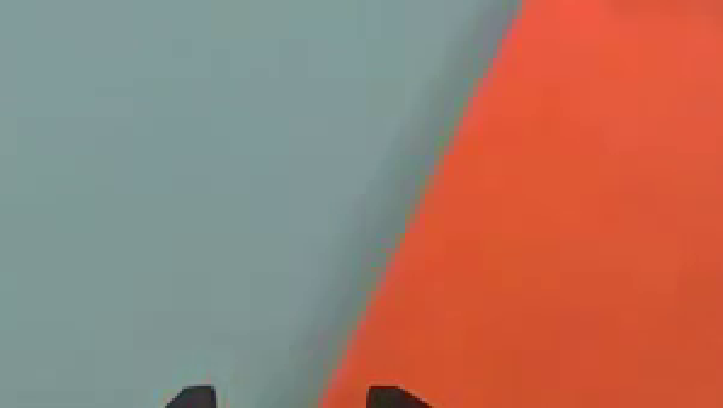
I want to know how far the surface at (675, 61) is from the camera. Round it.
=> 21cm
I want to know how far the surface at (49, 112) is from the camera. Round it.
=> 19cm
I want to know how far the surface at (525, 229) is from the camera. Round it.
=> 19cm
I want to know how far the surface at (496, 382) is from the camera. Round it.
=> 18cm
